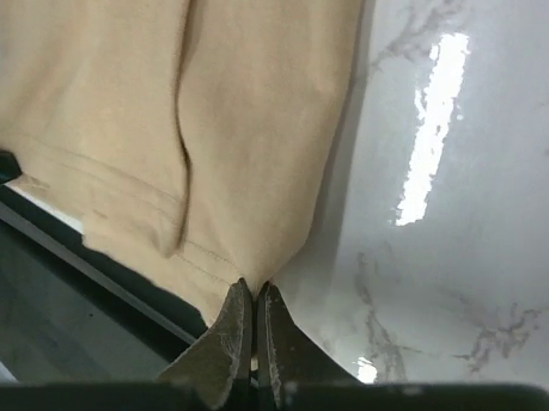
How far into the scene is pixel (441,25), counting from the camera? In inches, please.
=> 4.5 in.
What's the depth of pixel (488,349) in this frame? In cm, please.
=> 12.0 cm.
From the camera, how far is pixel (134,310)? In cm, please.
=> 23.1 cm.
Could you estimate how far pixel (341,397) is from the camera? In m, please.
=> 0.033 m.
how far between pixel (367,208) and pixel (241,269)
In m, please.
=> 0.048 m.
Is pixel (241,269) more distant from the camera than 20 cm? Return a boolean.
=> False
